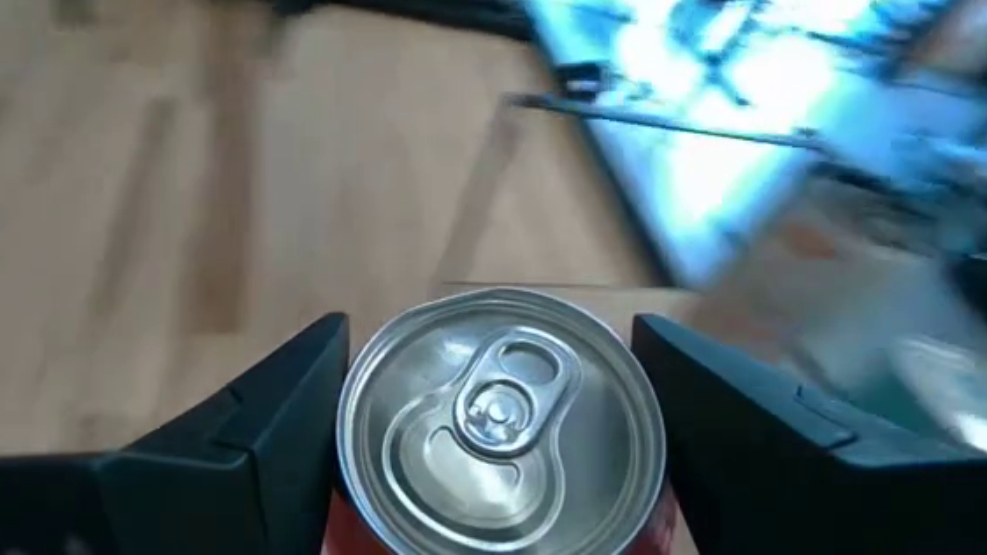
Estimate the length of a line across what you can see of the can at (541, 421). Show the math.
Physical span ≈ 4.9 cm
Endpoints: (338, 421), (661, 421)
Span in the image = 661 − 338 = 323 px
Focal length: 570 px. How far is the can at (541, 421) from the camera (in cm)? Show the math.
Depth = focal length × physical span ÷ span in the image = 570 × 4.9 ÷ 323 = 8.6 cm
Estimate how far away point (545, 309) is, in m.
0.10
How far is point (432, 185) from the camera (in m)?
0.50
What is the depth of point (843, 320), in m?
0.25
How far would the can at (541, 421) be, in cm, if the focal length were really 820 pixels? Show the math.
Depth = focal length × physical span ÷ span in the image = 820 × 4.9 ÷ 323 = 12.4 cm
